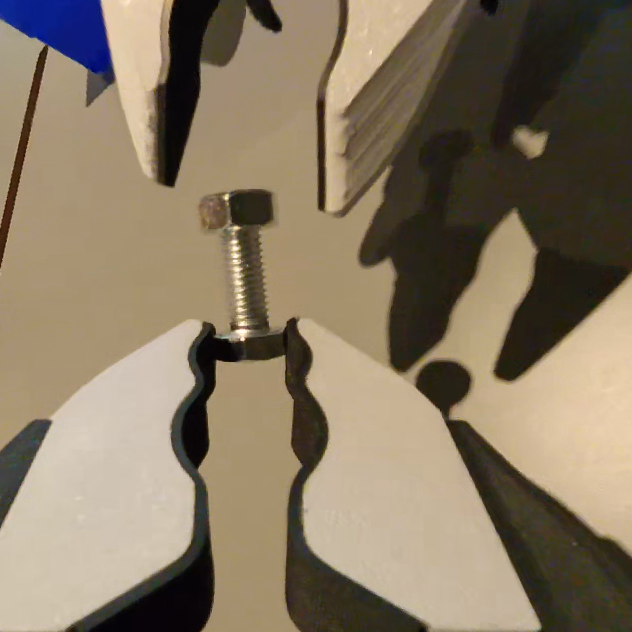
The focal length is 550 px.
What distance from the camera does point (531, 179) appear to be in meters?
0.196

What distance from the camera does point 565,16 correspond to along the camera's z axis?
0.211 m

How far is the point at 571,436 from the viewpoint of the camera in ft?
0.531

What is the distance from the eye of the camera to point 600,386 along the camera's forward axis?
16.3cm

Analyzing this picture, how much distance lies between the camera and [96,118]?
40.6 cm

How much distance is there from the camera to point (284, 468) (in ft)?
0.696
